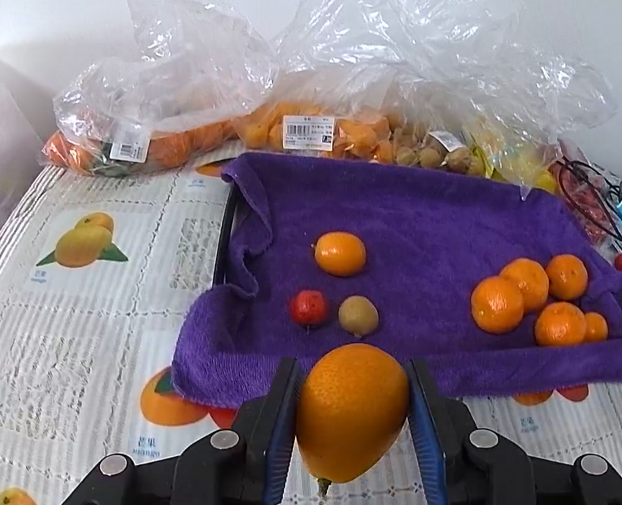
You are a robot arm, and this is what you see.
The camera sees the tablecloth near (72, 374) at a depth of 19.8 centimetres.
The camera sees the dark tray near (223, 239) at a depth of 25.4 centimetres.
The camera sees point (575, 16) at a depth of 35.5 centimetres.
